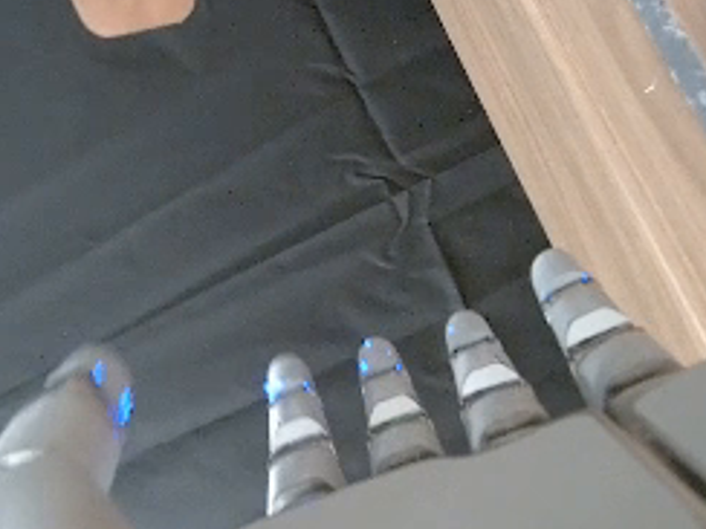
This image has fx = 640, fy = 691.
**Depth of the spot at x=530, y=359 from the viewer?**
It's roughly 517 mm from the lens.

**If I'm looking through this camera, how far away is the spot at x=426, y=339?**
Somewhere near 531 mm.

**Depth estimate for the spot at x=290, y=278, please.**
Close to 559 mm.

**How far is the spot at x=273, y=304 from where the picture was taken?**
555 mm, roughly.

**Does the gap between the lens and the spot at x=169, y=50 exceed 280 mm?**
yes

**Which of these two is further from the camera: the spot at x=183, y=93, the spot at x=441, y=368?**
The spot at x=183, y=93 is farther.

